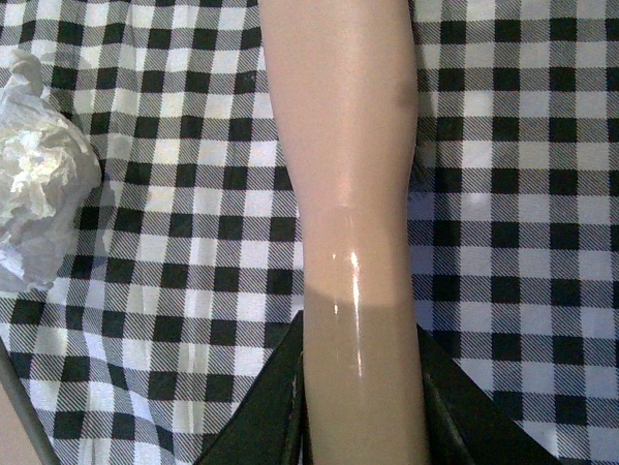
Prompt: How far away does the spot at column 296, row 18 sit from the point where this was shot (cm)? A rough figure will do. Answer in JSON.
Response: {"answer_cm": 9}

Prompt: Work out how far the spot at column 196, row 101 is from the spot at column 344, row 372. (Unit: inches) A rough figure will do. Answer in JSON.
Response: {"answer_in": 5}

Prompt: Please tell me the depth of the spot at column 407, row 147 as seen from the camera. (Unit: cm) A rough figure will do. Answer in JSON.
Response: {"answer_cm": 9}

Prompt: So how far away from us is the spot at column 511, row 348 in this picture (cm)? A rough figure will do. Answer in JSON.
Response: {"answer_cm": 13}

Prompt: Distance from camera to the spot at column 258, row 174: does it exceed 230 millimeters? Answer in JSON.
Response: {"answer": false}

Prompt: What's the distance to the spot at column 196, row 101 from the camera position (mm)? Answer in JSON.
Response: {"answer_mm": 161}

